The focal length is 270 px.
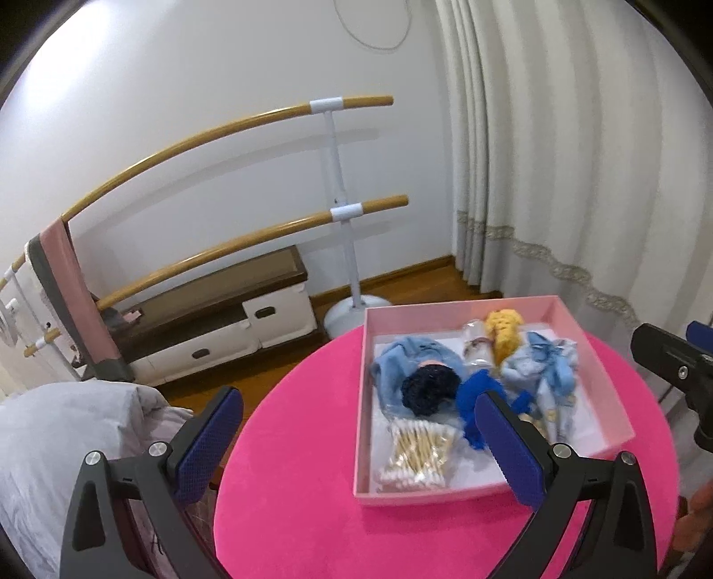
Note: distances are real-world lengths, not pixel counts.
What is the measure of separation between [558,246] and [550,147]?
40.5 centimetres

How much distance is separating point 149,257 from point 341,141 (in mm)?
1127

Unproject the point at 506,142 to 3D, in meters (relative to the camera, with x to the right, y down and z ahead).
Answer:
(0.635, -0.728, 0.920)

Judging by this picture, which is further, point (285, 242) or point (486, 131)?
point (285, 242)

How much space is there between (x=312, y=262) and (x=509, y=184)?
106.9 centimetres

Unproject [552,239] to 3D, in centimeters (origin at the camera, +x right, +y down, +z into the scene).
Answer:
(80.0, -29.6, 93.0)

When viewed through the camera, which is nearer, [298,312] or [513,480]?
[513,480]

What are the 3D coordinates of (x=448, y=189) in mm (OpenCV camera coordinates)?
(531, -726, 1503)

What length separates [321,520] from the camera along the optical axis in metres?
0.19

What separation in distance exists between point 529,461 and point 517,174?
1.24m

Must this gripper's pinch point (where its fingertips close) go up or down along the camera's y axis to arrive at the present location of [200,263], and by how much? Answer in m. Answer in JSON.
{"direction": "up", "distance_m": 0.217}

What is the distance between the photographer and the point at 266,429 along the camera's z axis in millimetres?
280

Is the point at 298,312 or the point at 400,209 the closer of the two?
the point at 298,312

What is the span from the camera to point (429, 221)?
1.59m

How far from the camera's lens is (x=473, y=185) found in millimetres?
1168

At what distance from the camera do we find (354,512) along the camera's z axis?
7.79 inches

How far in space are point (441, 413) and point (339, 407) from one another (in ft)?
0.36

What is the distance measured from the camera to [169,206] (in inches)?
40.68

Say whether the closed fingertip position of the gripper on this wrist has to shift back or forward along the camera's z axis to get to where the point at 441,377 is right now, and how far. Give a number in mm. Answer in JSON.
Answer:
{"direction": "forward", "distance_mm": 116}

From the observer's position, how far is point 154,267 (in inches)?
45.19

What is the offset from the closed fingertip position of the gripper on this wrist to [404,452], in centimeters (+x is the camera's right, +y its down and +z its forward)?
(3.8, 8.4, 8.0)

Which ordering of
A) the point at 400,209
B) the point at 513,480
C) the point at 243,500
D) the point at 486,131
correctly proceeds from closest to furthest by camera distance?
the point at 513,480
the point at 243,500
the point at 486,131
the point at 400,209

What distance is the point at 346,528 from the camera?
0.609 feet

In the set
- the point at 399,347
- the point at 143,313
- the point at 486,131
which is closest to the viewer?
the point at 399,347

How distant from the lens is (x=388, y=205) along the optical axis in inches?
42.18

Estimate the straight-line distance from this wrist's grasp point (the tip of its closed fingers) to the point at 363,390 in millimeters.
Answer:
137

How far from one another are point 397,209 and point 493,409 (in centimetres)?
152.1
